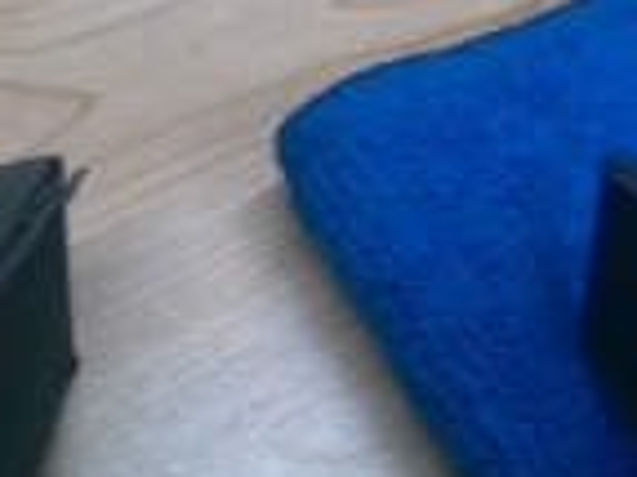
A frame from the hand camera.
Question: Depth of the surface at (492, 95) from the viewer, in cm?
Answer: About 10 cm

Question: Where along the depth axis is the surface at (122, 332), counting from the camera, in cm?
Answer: About 11 cm

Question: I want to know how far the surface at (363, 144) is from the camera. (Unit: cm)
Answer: About 10 cm

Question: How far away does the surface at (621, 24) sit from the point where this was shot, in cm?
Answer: About 12 cm

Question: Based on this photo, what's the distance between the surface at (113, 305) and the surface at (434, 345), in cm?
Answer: About 4 cm

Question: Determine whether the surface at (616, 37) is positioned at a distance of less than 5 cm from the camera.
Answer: Nope

